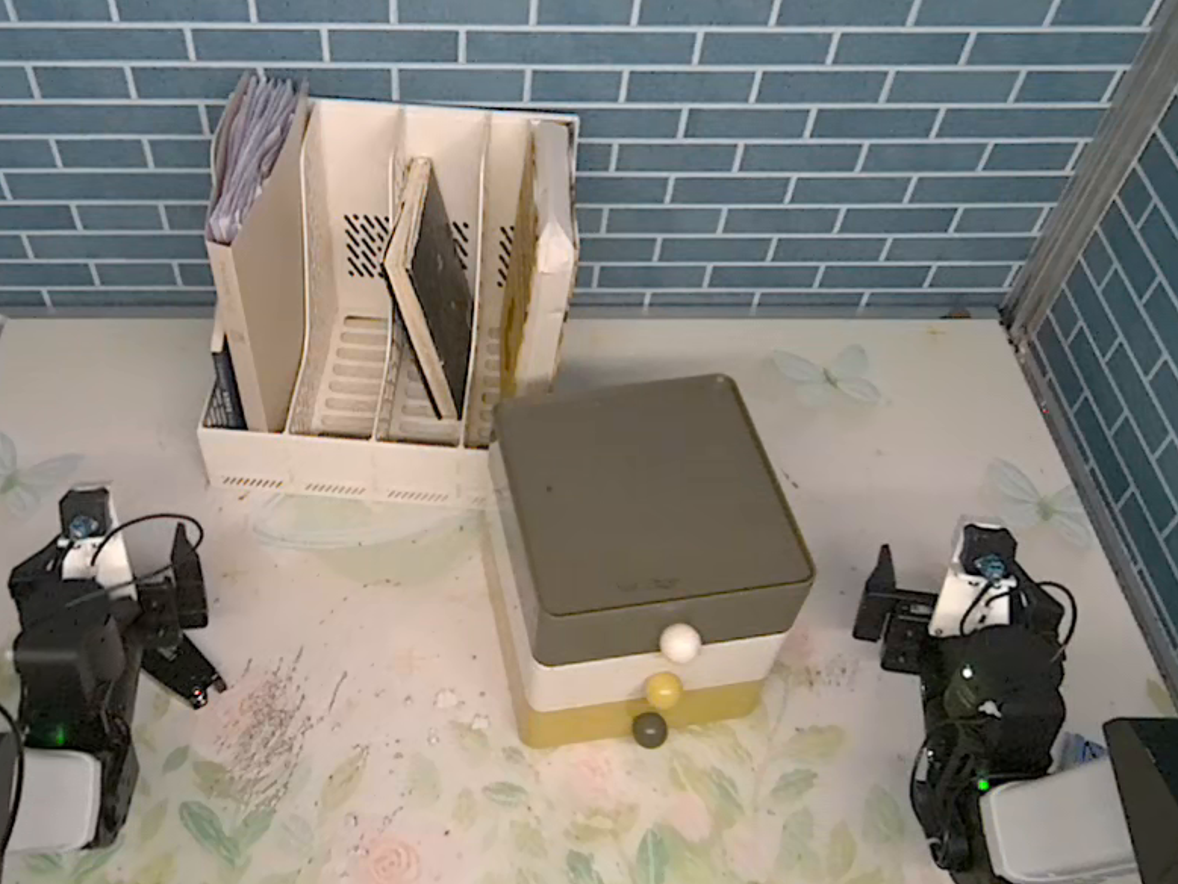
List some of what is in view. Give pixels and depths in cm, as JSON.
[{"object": "purple paper folder", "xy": [265, 111], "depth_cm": 97.5}]
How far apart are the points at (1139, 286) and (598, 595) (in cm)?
69.0
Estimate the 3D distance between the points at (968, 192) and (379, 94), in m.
0.617
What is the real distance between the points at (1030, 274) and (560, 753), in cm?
76.9
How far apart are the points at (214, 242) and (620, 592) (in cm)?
40.5
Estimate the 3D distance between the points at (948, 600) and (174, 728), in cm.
61.8
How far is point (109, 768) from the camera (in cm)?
70.9
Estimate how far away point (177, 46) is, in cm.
101.7
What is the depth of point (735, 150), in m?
1.114
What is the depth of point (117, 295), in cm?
125.5
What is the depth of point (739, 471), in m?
0.843
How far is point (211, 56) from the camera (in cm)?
102.8
